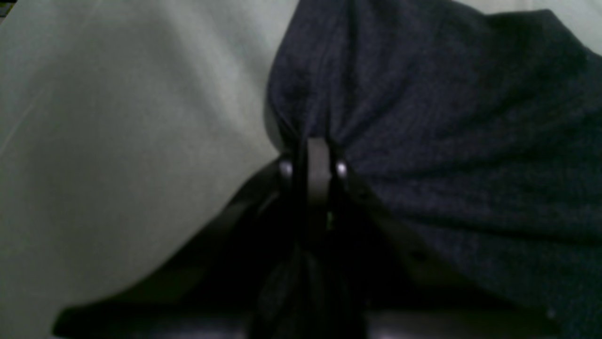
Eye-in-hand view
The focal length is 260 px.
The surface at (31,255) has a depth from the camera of 11 cm.
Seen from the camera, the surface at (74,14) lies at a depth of 16 cm.
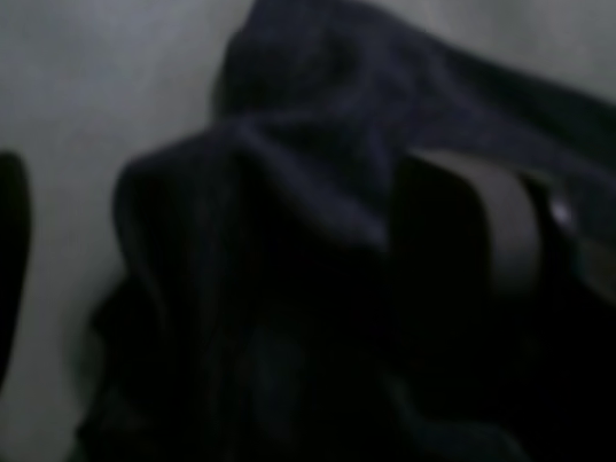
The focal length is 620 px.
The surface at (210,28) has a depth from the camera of 20 cm.
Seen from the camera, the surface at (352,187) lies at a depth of 15 cm.
